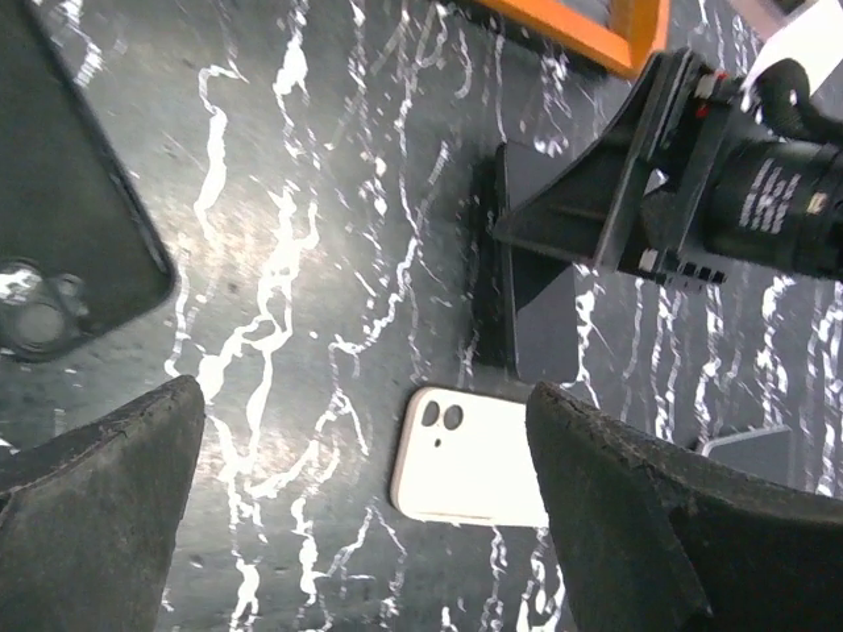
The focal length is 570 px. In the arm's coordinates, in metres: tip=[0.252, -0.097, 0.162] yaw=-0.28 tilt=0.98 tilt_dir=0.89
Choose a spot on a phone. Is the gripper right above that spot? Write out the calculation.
Phone: pixel (7, 174)
Spot straight below the gripper: (213, 355)
Gap right in the picture ≈ -0.086 m
Gap up in the picture ≈ 0.077 m
Picture right, in the arm's axes = (cos(yaw), sin(yaw)) = (cos(-0.28), sin(-0.28)) = (0.961, -0.276)
Picture up, in the arm's axes = (-sin(yaw), cos(yaw)) = (0.276, 0.961)
Move = gap right * picture right + gap up * picture up = -0.086 * (0.961, -0.276) + 0.077 * (0.276, 0.961) = (-0.061, 0.098) m
Target = tip + move = (0.252, -0.097) + (-0.061, 0.098) = (0.191, 0.001) m
Length of the move = sqrt((-0.061)^2 + 0.098^2) = 0.115 m
Lined up (within 0.02 m)? 0.115 >= 0.02, so no
